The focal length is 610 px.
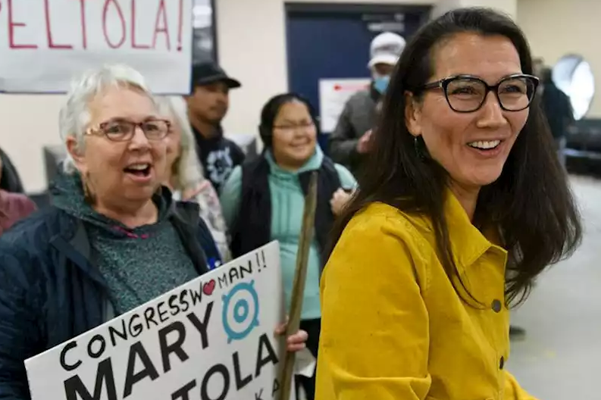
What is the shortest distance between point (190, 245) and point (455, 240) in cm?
70

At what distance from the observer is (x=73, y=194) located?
125cm

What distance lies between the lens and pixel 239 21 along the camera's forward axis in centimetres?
490

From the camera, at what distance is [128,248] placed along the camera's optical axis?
4.25 ft

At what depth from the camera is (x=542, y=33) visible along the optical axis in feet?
36.9

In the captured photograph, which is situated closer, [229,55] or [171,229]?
[171,229]

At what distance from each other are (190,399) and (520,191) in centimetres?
77

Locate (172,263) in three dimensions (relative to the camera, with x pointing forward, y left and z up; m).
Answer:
(1.36, 0.28, -0.14)

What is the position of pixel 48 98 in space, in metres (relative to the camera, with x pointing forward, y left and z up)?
(4.57, 1.80, 0.72)

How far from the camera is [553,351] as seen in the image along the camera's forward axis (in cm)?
343

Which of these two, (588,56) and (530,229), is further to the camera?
(588,56)

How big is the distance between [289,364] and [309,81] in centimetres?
398

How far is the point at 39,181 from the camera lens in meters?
4.64

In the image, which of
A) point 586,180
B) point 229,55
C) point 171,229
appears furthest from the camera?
point 586,180

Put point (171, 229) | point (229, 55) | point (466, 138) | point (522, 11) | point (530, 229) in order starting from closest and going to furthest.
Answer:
point (466, 138), point (530, 229), point (171, 229), point (229, 55), point (522, 11)

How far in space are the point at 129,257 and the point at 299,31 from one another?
4.18m

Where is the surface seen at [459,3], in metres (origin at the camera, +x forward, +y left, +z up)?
(5.06, -1.33, 1.64)

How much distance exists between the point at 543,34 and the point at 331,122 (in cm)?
772

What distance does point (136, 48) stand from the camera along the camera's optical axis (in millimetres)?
1805

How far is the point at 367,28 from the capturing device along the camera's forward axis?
5298 millimetres

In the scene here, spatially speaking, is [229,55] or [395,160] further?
[229,55]

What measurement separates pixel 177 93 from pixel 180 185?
1.14ft

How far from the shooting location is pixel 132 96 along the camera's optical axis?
1.28 metres
